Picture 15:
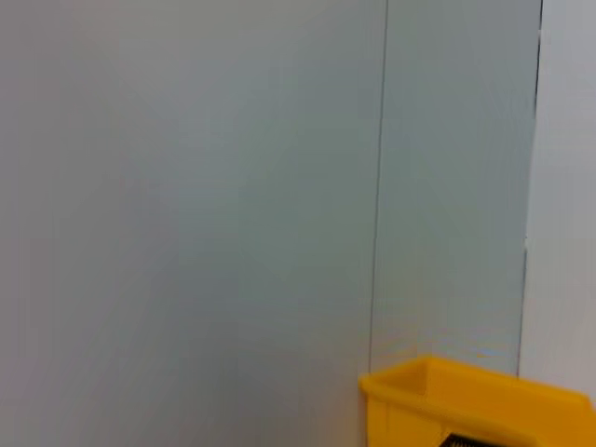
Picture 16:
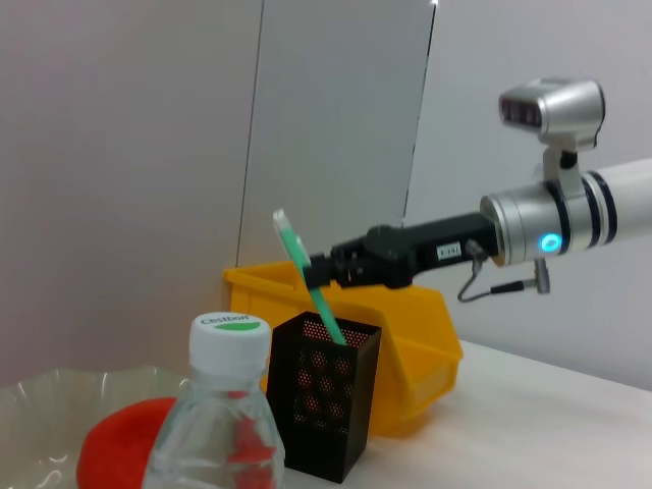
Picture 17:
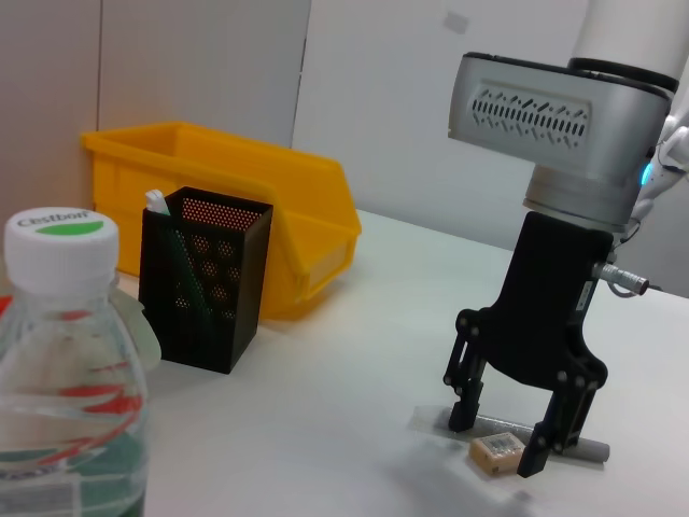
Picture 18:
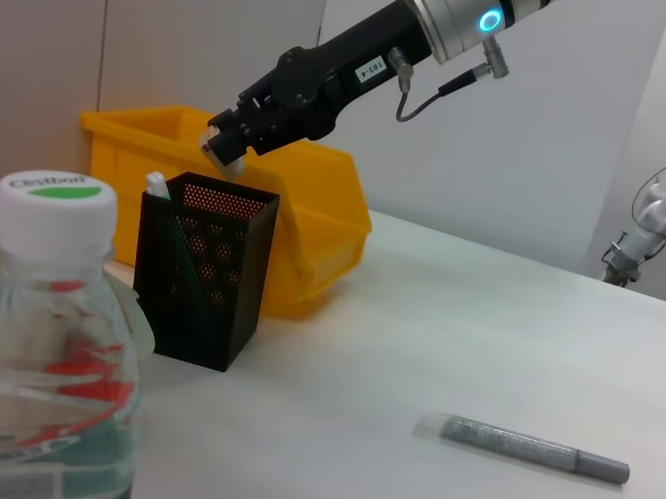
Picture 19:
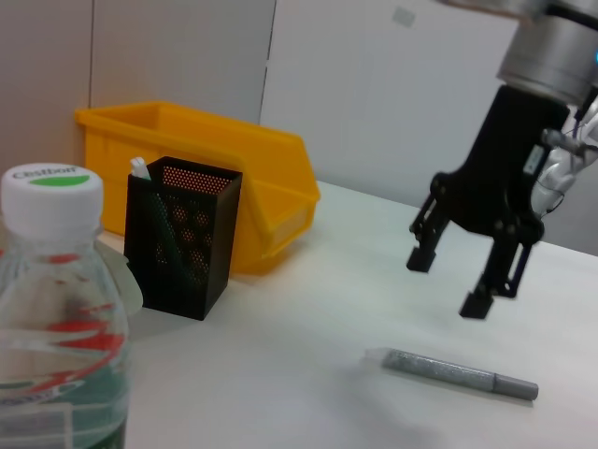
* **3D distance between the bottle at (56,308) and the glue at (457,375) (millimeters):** 329
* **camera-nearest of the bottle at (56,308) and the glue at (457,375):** bottle
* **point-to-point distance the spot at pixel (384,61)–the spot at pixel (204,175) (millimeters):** 465
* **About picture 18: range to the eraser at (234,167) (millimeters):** 500
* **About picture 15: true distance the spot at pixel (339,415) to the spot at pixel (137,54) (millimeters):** 393
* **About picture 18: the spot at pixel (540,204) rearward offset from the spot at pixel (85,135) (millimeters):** 312
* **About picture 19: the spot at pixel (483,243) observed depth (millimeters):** 761
